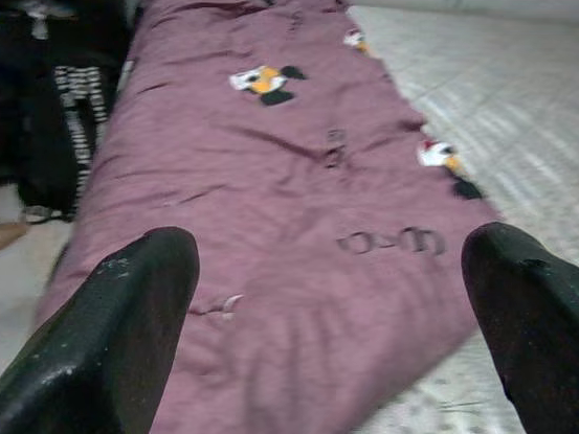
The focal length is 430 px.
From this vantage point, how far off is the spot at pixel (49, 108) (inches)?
I'd estimate 38.2in.
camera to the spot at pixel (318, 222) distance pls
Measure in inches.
I'd say 15.1in.
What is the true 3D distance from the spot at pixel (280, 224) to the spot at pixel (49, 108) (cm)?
They're about 80.3cm apart.
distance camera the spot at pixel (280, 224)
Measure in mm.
The depth is 416mm.
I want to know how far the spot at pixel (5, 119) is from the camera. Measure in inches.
The spot at pixel (5, 119) sits about 39.0in away.
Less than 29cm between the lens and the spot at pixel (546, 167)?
no
